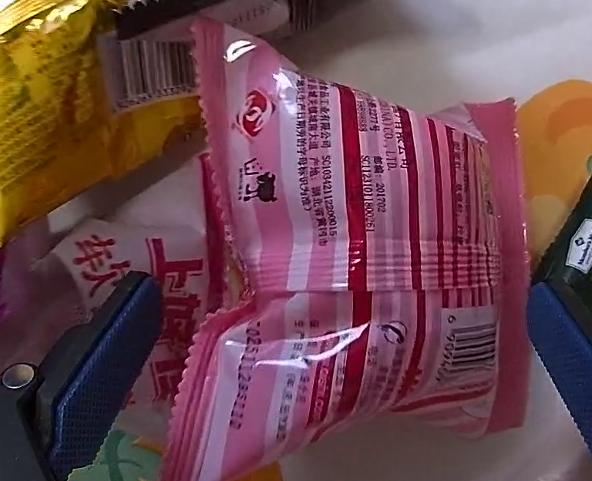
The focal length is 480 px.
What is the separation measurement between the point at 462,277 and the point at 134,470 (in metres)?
0.131

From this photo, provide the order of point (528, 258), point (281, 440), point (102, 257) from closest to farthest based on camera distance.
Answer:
1. point (281, 440)
2. point (102, 257)
3. point (528, 258)

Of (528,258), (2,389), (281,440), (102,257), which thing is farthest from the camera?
(528,258)

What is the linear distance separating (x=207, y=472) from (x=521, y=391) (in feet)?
0.355

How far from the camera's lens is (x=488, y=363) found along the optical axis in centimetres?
10.8

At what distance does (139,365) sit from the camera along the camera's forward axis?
4.12 inches

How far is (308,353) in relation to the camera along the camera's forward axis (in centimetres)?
9.4

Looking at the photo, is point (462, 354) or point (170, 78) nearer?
point (462, 354)

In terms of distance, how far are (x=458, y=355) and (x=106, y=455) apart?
127 millimetres

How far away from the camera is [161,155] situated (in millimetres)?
148

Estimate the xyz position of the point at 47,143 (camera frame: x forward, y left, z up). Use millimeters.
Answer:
(103, 61, 21)

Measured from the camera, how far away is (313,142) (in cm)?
10.0

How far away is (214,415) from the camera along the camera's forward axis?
0.310 feet

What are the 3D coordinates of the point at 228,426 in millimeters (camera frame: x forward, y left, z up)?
(94, 15, -39)

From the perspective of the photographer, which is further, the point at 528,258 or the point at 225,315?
the point at 528,258

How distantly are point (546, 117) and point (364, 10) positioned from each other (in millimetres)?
85

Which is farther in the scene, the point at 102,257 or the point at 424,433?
the point at 424,433

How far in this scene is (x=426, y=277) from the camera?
9.6cm

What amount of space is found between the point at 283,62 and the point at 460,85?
0.090 meters

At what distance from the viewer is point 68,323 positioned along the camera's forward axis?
113mm

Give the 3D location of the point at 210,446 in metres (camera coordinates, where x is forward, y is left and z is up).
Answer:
(0.094, 0.019, -0.044)

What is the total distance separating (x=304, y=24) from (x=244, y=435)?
11.7cm

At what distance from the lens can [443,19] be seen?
17.0cm
